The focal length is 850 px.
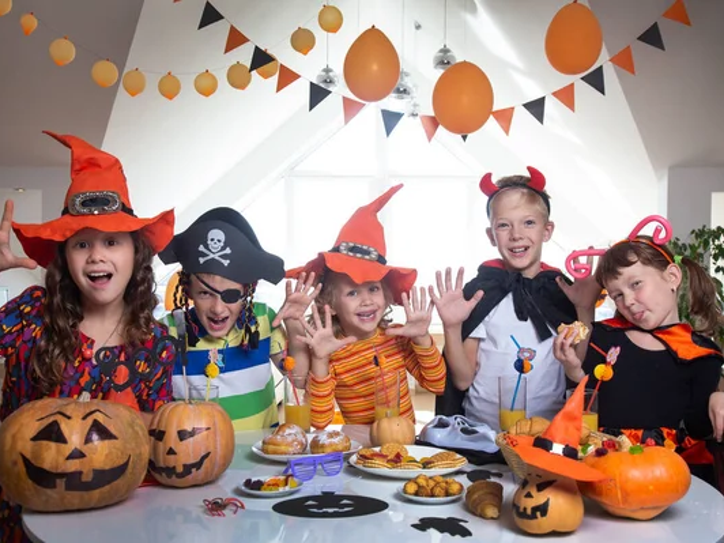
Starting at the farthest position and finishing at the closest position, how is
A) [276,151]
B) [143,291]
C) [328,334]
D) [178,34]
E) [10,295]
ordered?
[276,151], [10,295], [178,34], [328,334], [143,291]

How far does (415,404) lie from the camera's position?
8265mm

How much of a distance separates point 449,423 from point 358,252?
0.76 meters

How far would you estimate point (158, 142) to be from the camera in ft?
23.0

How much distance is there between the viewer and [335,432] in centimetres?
194

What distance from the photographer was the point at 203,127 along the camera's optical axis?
7.56 metres

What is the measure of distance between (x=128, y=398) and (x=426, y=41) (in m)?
7.13

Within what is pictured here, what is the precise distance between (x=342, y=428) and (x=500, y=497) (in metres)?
0.97

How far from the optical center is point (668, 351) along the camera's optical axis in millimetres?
2235

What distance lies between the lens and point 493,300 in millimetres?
2724

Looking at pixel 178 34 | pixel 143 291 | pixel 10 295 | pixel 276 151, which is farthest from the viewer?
pixel 276 151

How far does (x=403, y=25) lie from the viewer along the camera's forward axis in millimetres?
8264

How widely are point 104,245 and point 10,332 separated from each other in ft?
0.99

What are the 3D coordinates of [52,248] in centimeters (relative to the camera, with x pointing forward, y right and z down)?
(210, -77, -6)

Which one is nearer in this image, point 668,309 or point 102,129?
point 668,309

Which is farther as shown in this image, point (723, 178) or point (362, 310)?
point (723, 178)

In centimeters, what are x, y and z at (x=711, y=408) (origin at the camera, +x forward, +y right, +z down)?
(205, 84, 33)

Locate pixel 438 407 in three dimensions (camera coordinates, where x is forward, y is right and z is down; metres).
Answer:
(2.79, 0.25, 0.45)

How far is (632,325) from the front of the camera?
233 centimetres

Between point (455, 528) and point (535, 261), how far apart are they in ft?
4.73

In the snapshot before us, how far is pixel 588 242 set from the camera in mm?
10184

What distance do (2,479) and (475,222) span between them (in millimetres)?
9353

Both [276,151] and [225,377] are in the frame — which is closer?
[225,377]
